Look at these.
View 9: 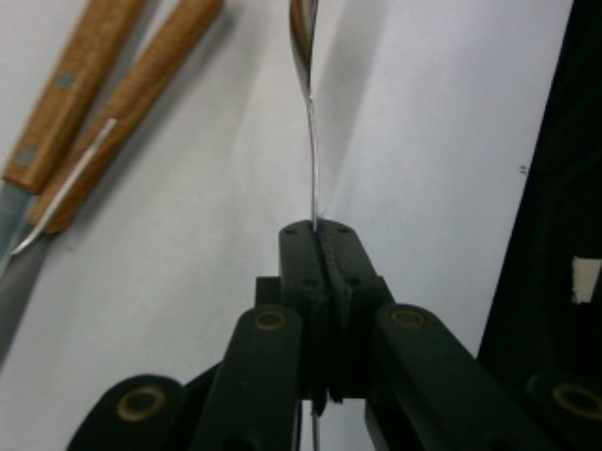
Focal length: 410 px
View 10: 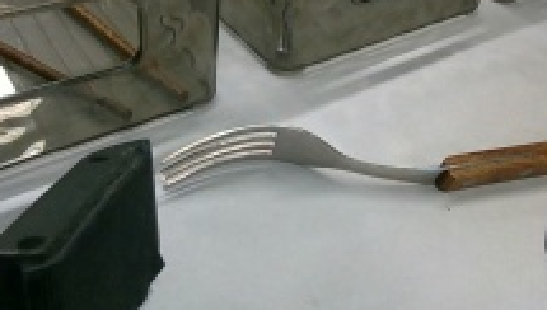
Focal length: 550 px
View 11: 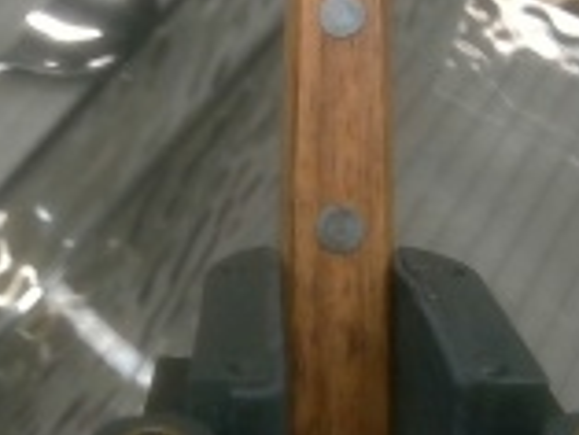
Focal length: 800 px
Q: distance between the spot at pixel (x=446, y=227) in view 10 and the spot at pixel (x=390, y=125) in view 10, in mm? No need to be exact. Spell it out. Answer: Fifty-seven millimetres.
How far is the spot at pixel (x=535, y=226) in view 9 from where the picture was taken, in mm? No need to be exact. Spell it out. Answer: One hundred eighty-three millimetres.
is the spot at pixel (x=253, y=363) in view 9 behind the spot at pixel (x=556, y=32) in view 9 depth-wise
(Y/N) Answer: N.
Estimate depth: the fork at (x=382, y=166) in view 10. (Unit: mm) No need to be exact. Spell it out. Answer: Two hundred thirteen millimetres.
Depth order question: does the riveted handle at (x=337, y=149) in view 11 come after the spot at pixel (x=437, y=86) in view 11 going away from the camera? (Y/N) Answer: N.
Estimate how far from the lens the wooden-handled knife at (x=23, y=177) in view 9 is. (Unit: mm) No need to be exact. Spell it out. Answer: One hundred twenty millimetres.
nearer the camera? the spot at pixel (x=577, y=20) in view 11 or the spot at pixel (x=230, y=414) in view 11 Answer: The spot at pixel (x=230, y=414) in view 11.
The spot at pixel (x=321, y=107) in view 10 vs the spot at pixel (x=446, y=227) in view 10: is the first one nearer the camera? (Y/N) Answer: N.
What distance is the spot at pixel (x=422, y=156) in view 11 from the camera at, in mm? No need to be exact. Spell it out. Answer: Two hundred sixty-three millimetres.
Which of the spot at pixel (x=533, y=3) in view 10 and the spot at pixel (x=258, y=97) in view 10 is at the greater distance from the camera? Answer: The spot at pixel (x=533, y=3) in view 10.
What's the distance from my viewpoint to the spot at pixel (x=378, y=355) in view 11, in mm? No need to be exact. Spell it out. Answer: Eighty-three millimetres.
